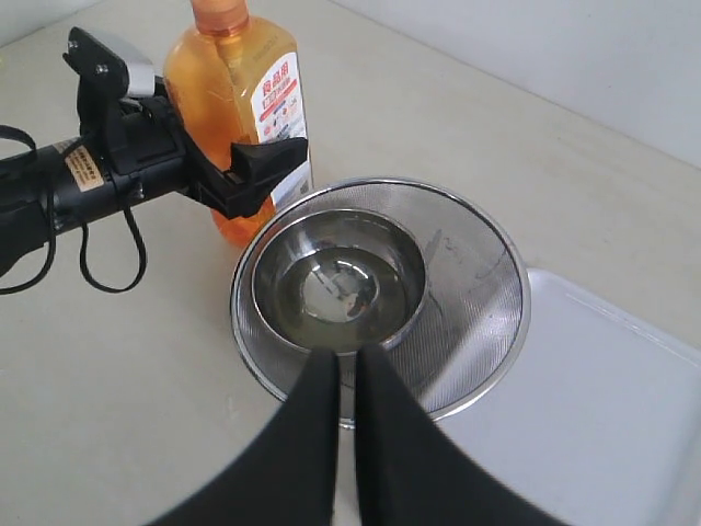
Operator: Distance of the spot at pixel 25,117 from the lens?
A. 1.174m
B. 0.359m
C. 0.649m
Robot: C
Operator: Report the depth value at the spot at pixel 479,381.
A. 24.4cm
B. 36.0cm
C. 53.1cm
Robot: B
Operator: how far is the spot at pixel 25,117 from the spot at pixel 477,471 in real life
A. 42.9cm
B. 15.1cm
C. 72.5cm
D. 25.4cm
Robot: C
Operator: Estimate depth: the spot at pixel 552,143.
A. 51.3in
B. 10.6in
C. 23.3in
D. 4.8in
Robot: C
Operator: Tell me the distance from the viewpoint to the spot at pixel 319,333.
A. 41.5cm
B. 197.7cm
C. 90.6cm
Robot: A
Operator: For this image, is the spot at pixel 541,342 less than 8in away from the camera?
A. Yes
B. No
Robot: B
